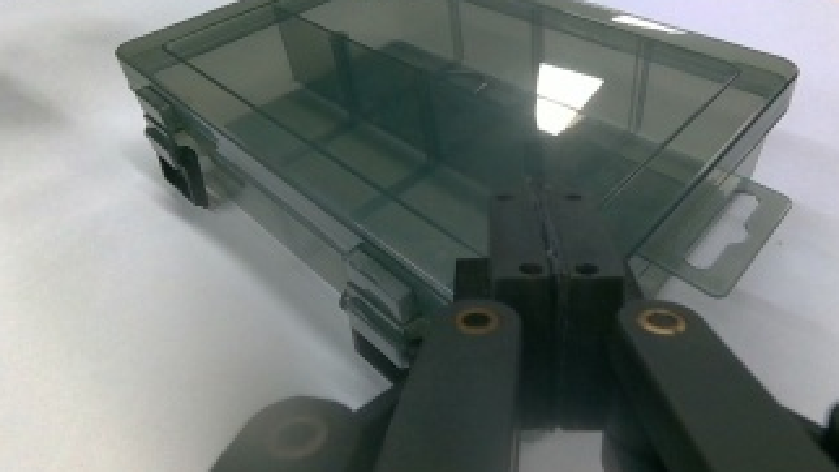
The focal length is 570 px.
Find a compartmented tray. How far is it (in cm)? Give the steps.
Location: (405, 84)
Edges: (193, 201), (796, 69)
Span in the image = √((796 − 193)² + (201 − 69)²) = 617 px
Physical span ≈ 20.3 cm
Distance = focal length × physical span / span in the image = 570 × 20.3 / 617 = 18.8 cm
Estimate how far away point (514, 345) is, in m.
0.065
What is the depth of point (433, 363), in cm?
6.2
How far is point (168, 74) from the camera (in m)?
0.214
